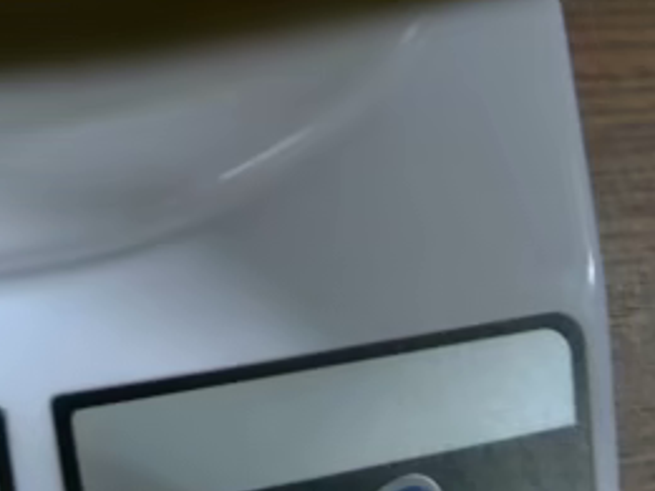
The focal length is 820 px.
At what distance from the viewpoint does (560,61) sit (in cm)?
11.4

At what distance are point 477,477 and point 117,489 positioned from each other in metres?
0.047

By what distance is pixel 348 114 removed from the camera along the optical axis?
0.328 feet

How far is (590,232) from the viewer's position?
11.5cm

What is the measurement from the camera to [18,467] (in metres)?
0.087

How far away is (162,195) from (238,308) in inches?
0.64

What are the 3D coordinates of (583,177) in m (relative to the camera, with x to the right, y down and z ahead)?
(0.034, -0.009, 0.114)

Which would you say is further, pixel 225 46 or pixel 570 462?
pixel 570 462

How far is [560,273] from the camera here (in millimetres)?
112

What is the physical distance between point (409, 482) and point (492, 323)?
0.076 ft

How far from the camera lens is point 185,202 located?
9.2 cm

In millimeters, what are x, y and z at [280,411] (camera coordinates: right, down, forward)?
(-6, 20, 98)

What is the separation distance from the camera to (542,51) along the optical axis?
0.113m

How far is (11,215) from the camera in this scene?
0.083 m

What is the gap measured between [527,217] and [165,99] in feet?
0.165

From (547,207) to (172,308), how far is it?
0.051 metres

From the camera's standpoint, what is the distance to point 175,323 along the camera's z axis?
93 millimetres

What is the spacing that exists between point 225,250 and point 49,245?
0.020 m

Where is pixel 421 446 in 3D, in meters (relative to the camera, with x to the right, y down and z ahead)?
(0.012, 0.026, 0.104)

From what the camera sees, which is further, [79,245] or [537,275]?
[537,275]
